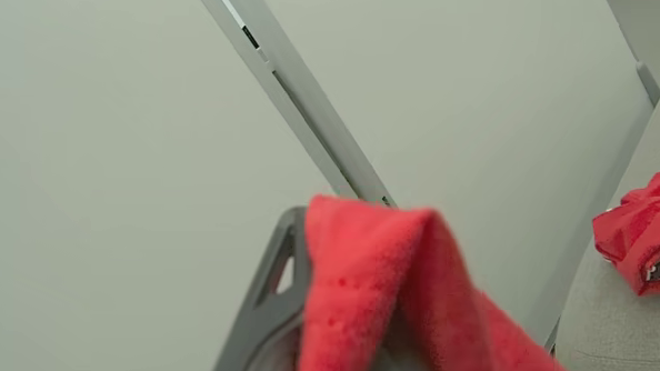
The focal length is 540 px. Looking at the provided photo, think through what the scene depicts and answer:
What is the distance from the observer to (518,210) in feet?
3.449

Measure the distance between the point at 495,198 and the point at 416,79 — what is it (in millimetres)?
268

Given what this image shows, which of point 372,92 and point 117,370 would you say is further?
point 372,92

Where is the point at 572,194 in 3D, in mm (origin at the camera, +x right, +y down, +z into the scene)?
(510, 21, 1156)

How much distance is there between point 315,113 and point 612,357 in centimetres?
50.5

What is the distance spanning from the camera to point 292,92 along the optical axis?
81.8cm

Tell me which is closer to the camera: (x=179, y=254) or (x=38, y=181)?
(x=38, y=181)

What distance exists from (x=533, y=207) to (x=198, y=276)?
0.699 metres

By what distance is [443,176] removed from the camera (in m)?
0.951

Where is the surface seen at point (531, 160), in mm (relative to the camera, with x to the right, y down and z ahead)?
(397, -48, 1090)

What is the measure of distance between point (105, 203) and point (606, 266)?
599 mm

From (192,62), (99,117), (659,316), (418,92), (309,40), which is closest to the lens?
(659,316)

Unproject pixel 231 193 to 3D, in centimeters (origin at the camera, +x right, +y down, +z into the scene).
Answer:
(-13.0, 1.1, 71.7)

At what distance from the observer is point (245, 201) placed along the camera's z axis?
725 mm

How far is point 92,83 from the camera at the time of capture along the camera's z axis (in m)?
0.629

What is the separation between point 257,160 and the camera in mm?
747

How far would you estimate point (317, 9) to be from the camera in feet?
2.780

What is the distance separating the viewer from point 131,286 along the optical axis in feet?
2.034

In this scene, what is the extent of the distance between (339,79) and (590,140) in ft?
2.186

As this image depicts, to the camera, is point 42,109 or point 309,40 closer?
point 42,109

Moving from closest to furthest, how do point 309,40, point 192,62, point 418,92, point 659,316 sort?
point 659,316
point 192,62
point 309,40
point 418,92

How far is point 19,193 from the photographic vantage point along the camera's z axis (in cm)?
56.2

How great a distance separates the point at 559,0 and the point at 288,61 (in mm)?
719
